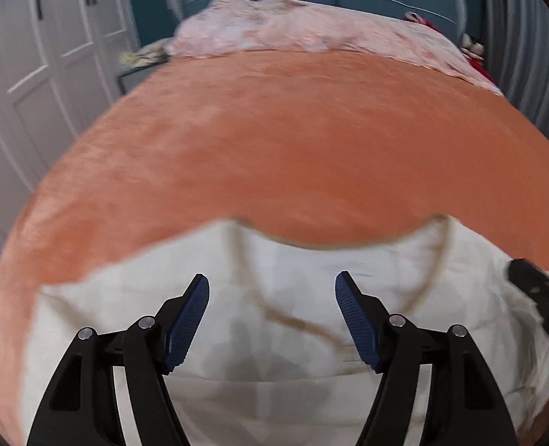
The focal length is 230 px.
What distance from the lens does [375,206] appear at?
20.6 centimetres

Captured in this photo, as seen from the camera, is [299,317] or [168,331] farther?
[299,317]

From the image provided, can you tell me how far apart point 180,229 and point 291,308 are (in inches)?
4.78

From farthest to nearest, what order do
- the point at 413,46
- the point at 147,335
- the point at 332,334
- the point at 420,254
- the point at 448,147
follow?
the point at 413,46 → the point at 448,147 → the point at 420,254 → the point at 332,334 → the point at 147,335

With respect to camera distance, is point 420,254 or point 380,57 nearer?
point 420,254

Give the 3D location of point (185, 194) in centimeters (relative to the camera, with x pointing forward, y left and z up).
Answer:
(22.8, 9.4, 2.9)

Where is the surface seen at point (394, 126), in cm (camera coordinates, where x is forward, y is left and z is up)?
(30.0, -18.6, 14.6)

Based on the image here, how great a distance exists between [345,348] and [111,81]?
1.67 metres

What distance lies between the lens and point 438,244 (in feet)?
0.56

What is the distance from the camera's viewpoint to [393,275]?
0.530 ft

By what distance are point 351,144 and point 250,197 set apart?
15.0 centimetres

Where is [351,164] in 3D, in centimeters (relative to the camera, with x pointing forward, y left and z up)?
(24.5, -8.8, 6.5)

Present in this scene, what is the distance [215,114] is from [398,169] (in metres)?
0.29

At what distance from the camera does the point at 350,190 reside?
8.68 inches

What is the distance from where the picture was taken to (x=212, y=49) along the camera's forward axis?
2.361 feet

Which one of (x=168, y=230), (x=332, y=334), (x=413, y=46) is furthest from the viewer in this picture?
(x=413, y=46)

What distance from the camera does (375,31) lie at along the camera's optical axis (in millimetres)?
666

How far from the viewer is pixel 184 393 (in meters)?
0.11

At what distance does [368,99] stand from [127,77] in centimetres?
146.2

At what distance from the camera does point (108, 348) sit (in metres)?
0.06

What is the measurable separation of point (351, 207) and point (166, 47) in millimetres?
1296

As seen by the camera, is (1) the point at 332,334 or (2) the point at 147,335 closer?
(2) the point at 147,335

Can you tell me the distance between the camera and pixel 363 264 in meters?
0.17
